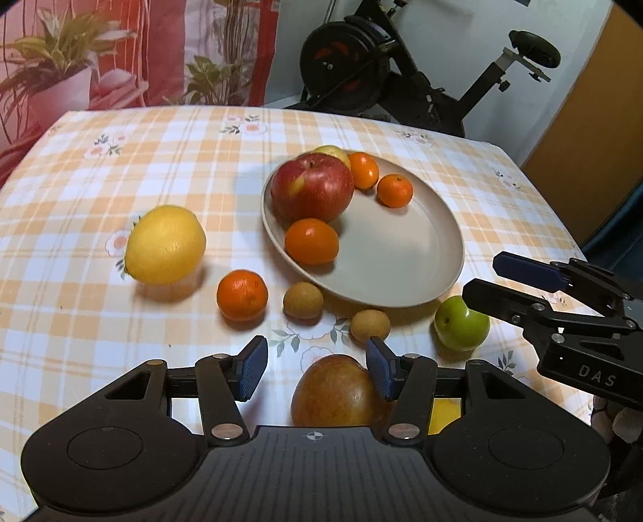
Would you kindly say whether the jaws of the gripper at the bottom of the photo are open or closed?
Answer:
Open
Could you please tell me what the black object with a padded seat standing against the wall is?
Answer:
An exercise bike
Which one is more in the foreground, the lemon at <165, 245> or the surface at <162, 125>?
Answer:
lemon at <165, 245>
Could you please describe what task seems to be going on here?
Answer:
Robot arms seem to be sorting fruit or placing it on a plate.
